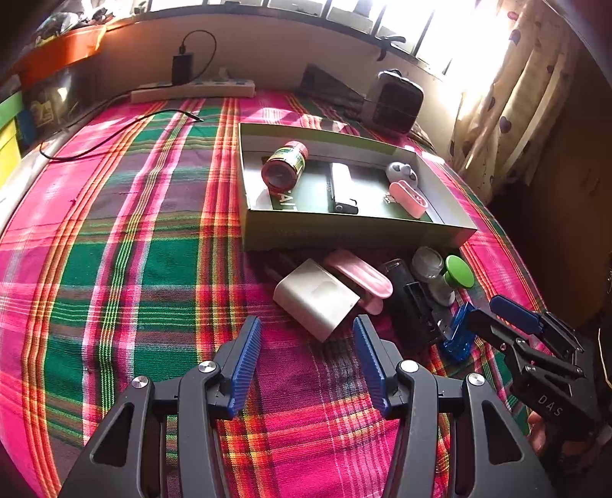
The picture puts the pink case seen at column 366, row 273 at a depth of 14.4 centimeters.
The white rectangular block seen at column 318, row 299 is at a depth of 12.7 centimeters.
Relative to the point at column 256, row 152, the point at column 386, row 174 is further back by 4.6 centimeters.
When the point at column 232, row 290 and the point at column 278, row 384 are compared by camera distance, the farther is the point at column 232, row 290.
As far as I can tell, the point at column 205, row 346 is 11.3 centimeters from the camera.
The point at column 262, row 96 has a depth from the camera of 39.7 centimeters.
As far as I can tell, the point at column 155, row 224 is 14.9 centimeters from the camera.
